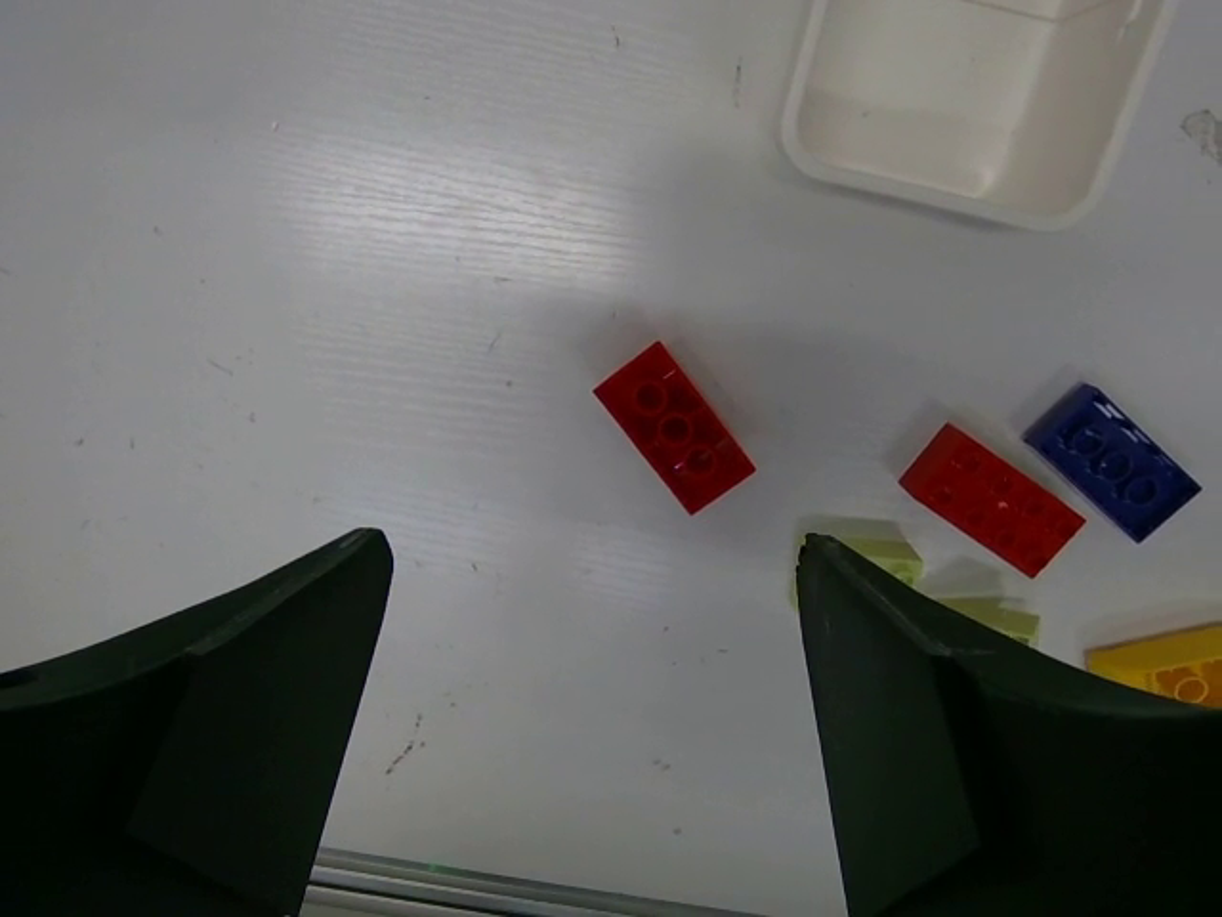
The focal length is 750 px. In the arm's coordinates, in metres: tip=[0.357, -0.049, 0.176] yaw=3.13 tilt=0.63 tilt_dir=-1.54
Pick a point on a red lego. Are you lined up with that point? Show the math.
Red lego: pixel (652, 400)
Spot straight below the gripper: (607, 415)
Error right in the image ≈ 0.017 m
Error up in the image ≈ 0.006 m
Image right, in the arm's axes = (cos(yaw), sin(yaw)) = (cos(3.13), sin(3.13)) = (-1.000, 0.012)
Image up, in the arm's axes = (-sin(yaw), cos(yaw)) = (-0.012, -1.000)
Move = error right × image right + error up × image up = 0.017 × (-1.000, 0.012) + 0.006 × (-0.012, -1.000) = (-0.017, -0.006) m
Goal = tip + move = (0.357, -0.049) + (-0.017, -0.006) = (0.340, -0.055) m
Distance to move = √((-0.017)² + (-0.006)²) = 0.018 m
Lined up (within 0.02 m)? 0.018 < 0.02, so yes
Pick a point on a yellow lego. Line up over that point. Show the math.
Yellow lego: pixel (1177, 667)
Spot straight below the gripper: (607, 415)
Error right in the image ≈ 0.237 m
Error up in the image ≈ -0.103 m
Image right, in the arm's axes = (cos(yaw), sin(yaw)) = (cos(3.13), sin(3.13)) = (-1.000, 0.012)
Image up, in the arm's axes = (-sin(yaw), cos(yaw)) = (-0.012, -1.000)
Move = error right × image right + error up × image up = 0.237 × (-1.000, 0.012) + (-0.103) × (-0.012, -1.000) = (-0.236, 0.106) m
Goal = tip + move = (0.357, -0.049) + (-0.236, 0.106) = (0.121, 0.057) m
Distance to move = √((-0.236)² + 0.106²) = 0.259 m
Lined up already (within 0.02 m)? 0.259 ≥ 0.02, so no
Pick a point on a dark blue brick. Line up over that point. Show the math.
Dark blue brick: pixel (1089, 438)
Spot straight below the gripper: (607, 415)
Error right in the image ≈ 0.190 m
Error up in the image ≈ -0.008 m
Image right, in the arm's axes = (cos(yaw), sin(yaw)) = (cos(3.13), sin(3.13)) = (-1.000, 0.012)
Image up, in the arm's axes = (-sin(yaw), cos(yaw)) = (-0.012, -1.000)
Move = error right × image right + error up × image up = 0.190 × (-1.000, 0.012) + (-0.008) × (-0.012, -1.000) = (-0.190, 0.010) m
Goal = tip + move = (0.357, -0.049) + (-0.190, 0.010) = (0.167, -0.039) m
Distance to move = √((-0.190)² + 0.010²) = 0.190 m
Lined up already (within 0.02 m)? 0.190 ≥ 0.02, so no
